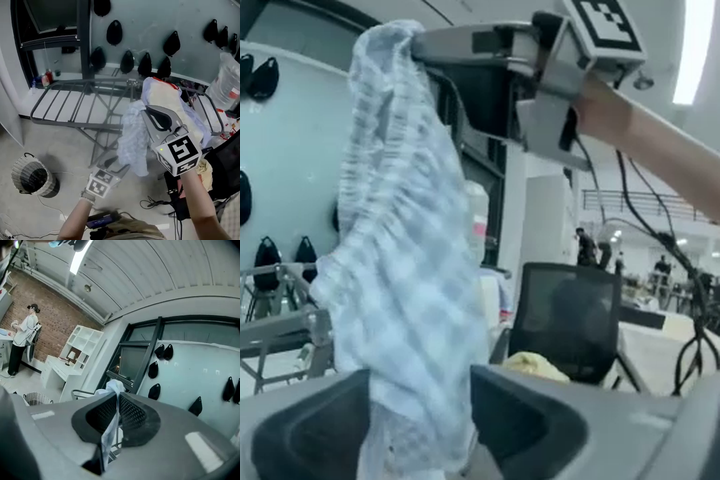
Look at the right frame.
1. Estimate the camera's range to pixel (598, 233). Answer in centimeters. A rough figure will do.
Approximately 728 cm
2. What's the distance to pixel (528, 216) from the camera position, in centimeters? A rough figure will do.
Approximately 232 cm
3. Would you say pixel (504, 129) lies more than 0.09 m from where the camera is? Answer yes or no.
Yes
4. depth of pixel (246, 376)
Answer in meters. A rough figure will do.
Approximately 0.34 m
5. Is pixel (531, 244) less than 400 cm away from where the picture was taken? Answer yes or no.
Yes
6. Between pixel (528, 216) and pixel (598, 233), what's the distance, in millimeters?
Approximately 6196 mm
